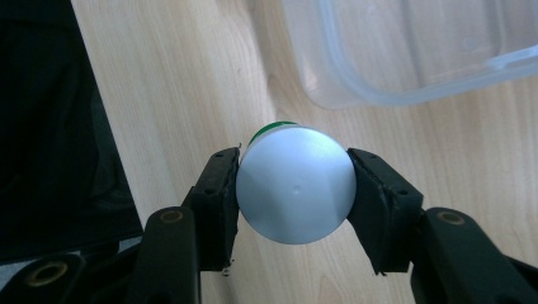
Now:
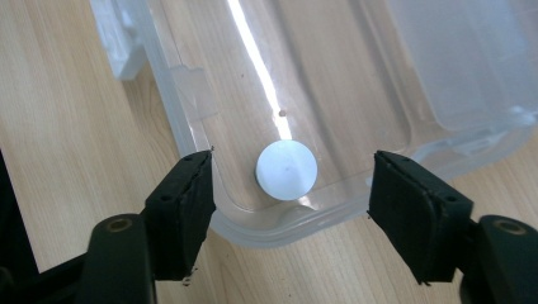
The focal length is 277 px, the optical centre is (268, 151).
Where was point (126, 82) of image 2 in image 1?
out of view
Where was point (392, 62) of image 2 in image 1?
out of view
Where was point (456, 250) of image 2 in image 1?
on the gripper
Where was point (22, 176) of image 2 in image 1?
[100, 46]
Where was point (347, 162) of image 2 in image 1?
[427, 70]
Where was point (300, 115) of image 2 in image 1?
[387, 13]
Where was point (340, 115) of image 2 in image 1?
[429, 19]
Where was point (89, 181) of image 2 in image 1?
[167, 59]
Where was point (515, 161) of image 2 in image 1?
out of view
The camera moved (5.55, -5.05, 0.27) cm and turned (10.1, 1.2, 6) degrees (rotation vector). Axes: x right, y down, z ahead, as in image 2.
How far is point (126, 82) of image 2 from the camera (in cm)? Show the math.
Same point in image 1: out of view, so can't triangulate
Depth by eye: about 23.4 cm
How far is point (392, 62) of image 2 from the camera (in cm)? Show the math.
Same point in image 1: out of view, so can't triangulate
Depth by eye: about 25.6 cm
